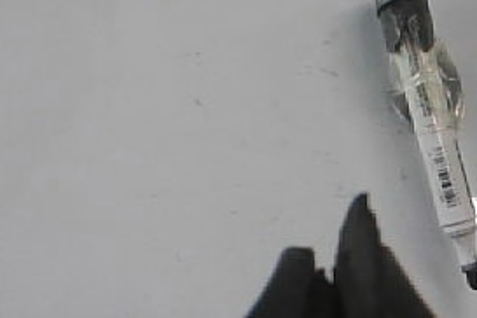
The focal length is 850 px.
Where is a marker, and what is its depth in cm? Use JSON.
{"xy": [414, 46], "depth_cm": 33.5}
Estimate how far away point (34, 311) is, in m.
0.353
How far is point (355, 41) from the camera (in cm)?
36.6
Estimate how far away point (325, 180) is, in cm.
35.6
